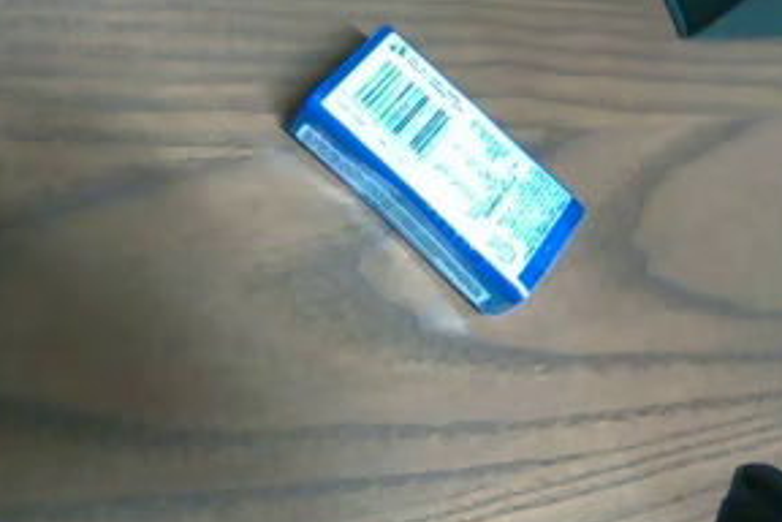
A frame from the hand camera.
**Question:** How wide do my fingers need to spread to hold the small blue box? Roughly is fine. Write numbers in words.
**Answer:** four centimetres

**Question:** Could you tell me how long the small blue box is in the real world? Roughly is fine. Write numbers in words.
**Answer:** eight centimetres

